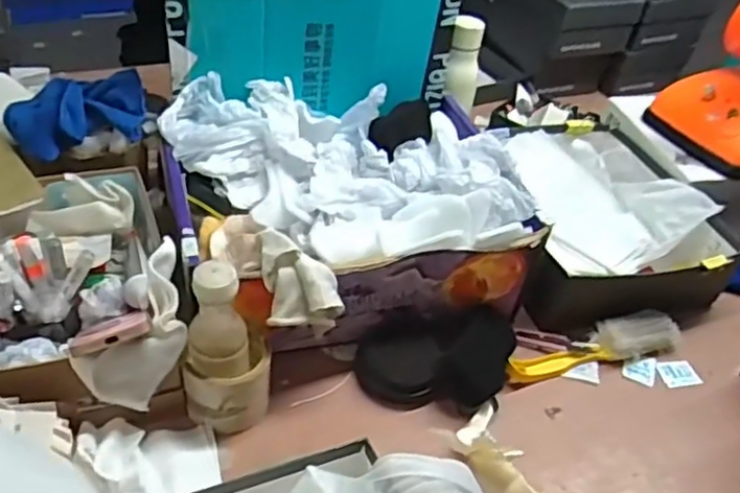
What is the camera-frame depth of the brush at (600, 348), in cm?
82.8
